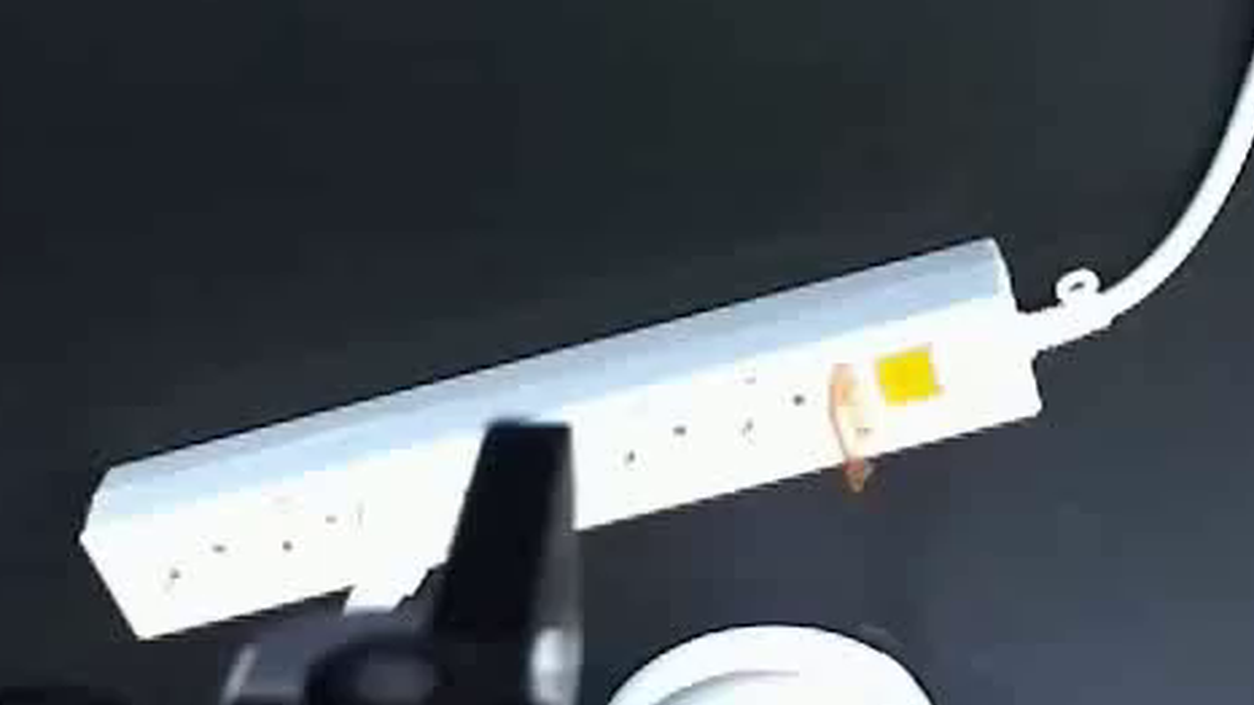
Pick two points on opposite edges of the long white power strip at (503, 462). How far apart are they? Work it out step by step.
Physical size ≈ 32.4 cm
Endpoints: (98, 568), (1023, 328)
Size in pixels = √((1023 − 98)² + (568 − 328)²) = 956 px
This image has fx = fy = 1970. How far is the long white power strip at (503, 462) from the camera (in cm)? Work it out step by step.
Depth = focal length × physical size / size in pixels = 1970 × 32.4 / 956 = 66.8 cm
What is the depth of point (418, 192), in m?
0.644
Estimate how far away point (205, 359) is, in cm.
67.3
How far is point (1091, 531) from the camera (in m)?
0.728
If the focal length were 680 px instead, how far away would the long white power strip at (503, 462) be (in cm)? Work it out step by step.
Depth = focal length × physical size / size in pixels = 680 × 32.4 / 956 = 23.0 cm
